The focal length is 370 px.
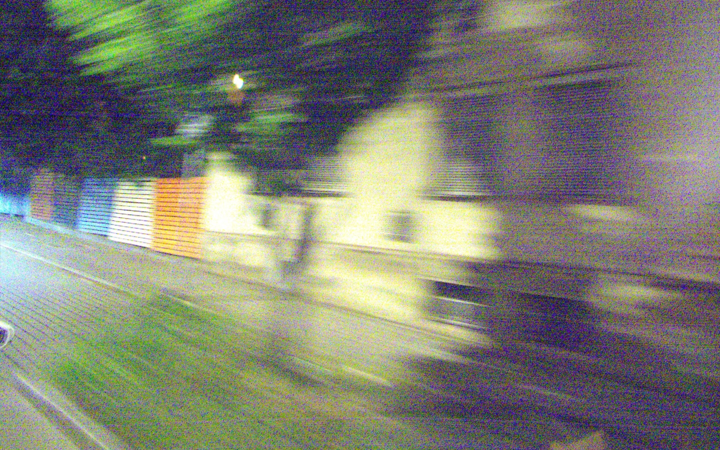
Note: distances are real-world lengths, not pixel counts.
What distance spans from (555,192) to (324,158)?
3.45 metres

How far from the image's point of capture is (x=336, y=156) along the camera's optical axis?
2852 millimetres

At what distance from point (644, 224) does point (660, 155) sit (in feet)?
2.52

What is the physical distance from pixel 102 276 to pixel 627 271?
26.6ft

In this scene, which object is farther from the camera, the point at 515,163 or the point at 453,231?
the point at 453,231

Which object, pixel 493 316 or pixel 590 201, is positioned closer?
pixel 590 201

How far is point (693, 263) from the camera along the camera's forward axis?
13.2ft

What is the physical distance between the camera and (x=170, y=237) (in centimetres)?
912

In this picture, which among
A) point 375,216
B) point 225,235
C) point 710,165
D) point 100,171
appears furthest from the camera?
point 100,171

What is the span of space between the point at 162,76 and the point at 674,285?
519 centimetres

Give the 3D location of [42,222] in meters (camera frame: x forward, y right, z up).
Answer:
(13.31, -11.47, 0.44)

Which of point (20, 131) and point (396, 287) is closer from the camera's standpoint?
point (396, 287)

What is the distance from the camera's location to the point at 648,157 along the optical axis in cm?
426

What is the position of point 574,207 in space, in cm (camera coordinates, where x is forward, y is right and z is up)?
(461, 265, 33)

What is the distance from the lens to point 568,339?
25.6 ft

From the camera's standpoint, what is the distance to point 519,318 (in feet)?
16.0

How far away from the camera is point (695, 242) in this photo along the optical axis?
402cm

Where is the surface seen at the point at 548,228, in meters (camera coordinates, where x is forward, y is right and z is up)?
(4.77, 2.40, 0.08)

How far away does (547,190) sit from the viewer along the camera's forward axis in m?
4.95

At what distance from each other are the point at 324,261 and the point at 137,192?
22.2 ft

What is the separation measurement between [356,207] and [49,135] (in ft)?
42.0

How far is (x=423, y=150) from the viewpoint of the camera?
5.67m

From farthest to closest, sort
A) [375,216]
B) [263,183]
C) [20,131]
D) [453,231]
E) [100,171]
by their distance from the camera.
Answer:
1. [20,131]
2. [100,171]
3. [375,216]
4. [453,231]
5. [263,183]
